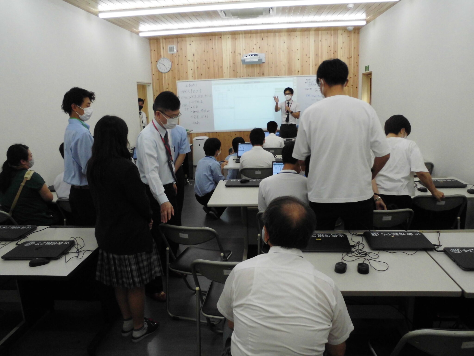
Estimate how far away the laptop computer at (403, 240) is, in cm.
222.6
